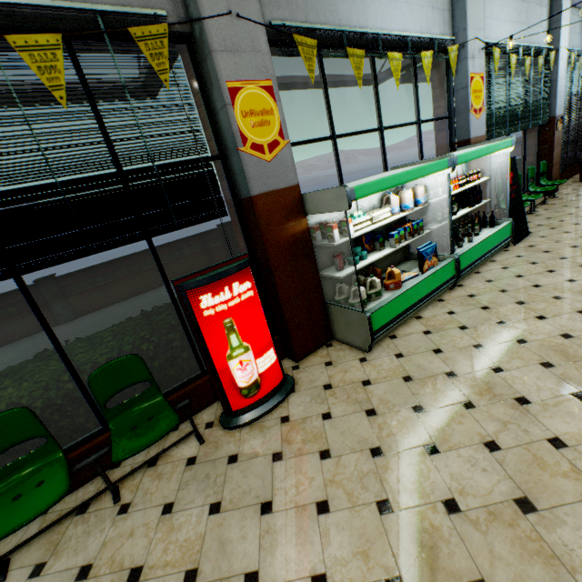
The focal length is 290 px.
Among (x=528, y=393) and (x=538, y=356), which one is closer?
(x=528, y=393)

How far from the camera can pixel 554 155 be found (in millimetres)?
8672

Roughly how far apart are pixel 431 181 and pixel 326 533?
5539 mm

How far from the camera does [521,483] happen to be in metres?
2.00

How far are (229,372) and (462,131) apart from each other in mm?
6361

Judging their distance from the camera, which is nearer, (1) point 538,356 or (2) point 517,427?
(2) point 517,427

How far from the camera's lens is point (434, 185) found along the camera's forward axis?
491 centimetres

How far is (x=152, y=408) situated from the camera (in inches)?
114

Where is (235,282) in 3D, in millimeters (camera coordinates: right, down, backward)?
(-541, -85, -2863)

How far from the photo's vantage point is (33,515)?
6.89ft

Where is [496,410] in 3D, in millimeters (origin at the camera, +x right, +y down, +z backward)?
(1807, 1054, -2564)

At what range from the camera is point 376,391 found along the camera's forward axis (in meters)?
3.13

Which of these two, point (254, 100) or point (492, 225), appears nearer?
point (254, 100)

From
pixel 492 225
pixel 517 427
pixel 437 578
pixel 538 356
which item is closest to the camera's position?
pixel 437 578

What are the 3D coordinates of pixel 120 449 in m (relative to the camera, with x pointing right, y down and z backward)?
(-1.46, 1.36, -2.50)

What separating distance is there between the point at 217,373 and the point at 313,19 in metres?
4.41

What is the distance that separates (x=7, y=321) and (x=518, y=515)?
12.0 meters

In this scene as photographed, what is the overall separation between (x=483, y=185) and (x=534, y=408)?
18.1 ft

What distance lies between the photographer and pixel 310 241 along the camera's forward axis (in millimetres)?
3805

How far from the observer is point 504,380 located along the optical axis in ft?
9.35

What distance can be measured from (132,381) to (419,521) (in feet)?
8.68

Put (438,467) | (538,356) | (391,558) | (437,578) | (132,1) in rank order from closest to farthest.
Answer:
(437,578) → (391,558) → (438,467) → (132,1) → (538,356)

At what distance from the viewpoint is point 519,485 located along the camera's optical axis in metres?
1.99
